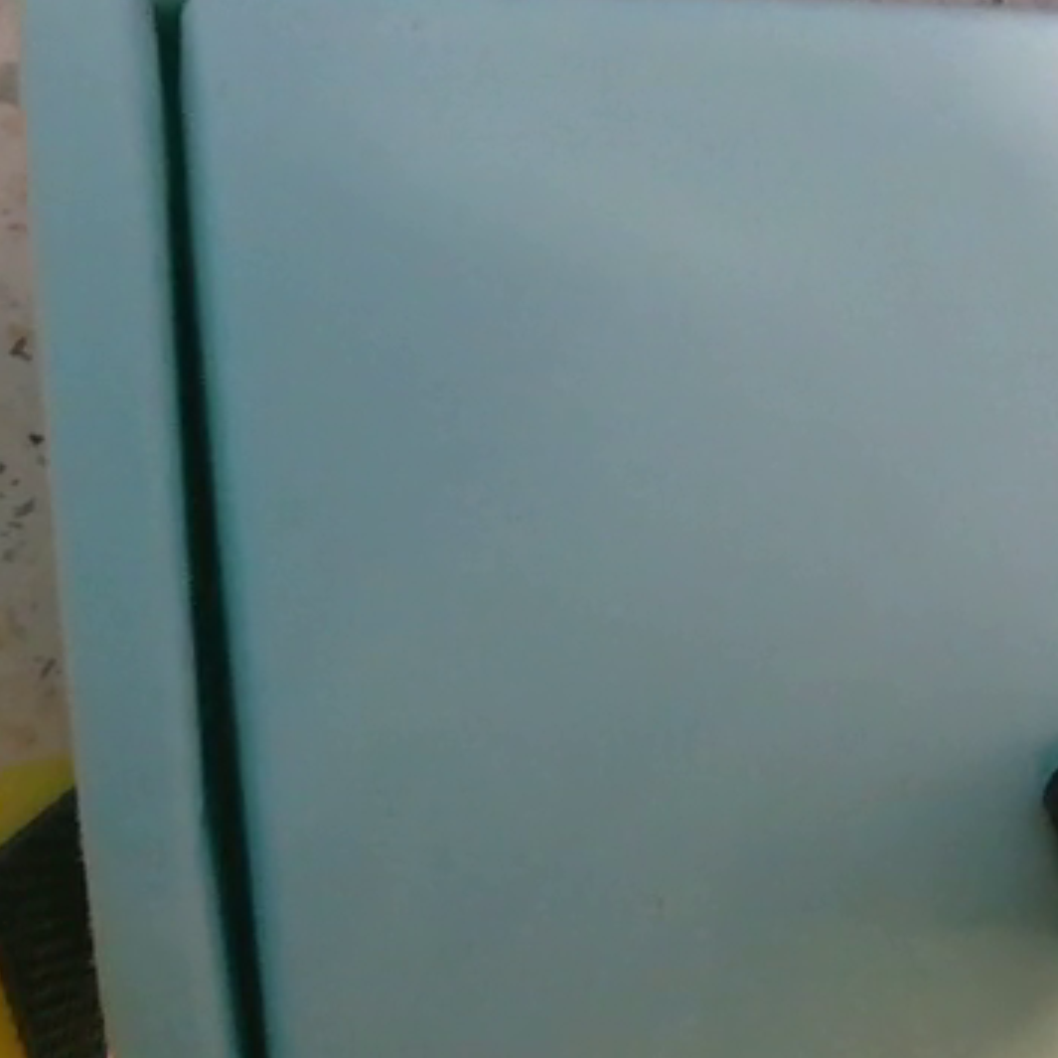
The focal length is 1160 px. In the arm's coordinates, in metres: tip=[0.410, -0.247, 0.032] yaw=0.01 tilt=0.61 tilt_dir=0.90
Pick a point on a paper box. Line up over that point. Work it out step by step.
Paper box: at (779, 457)
Going straight down, the gripper lands at: (614, 821)
Offset right in the image ≈ 0.011 m
Offset up in the image ≈ 0.029 m
Image right, in the arm's axes = (cos(yaw), sin(yaw)) = (cos(0.01), sin(0.01)) = (1.000, 0.010)
Image up, in the arm's axes = (-sin(yaw), cos(yaw)) = (-0.010, 1.000)
Move = offset right * image right + offset up * image up = 0.011 * (1.000, 0.010) + 0.029 * (-0.010, 1.000) = (0.011, 0.029) m
Target = tip + move = (0.410, -0.247) + (0.011, 0.029) = (0.421, -0.218) m
Distance to move = sqrt(0.011^2 + 0.029^2) = 0.031 m
Lined up already (within 0.02 m)? 0.031 >= 0.02, so no
